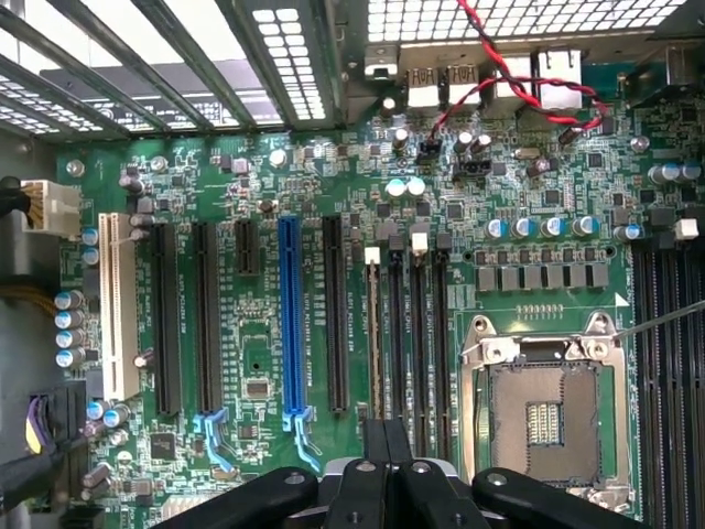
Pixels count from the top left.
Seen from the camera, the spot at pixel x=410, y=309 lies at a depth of 20.5 cm.
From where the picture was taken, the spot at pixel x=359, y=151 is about 20.8 cm away.
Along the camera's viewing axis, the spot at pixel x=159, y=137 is 21.4 cm out.
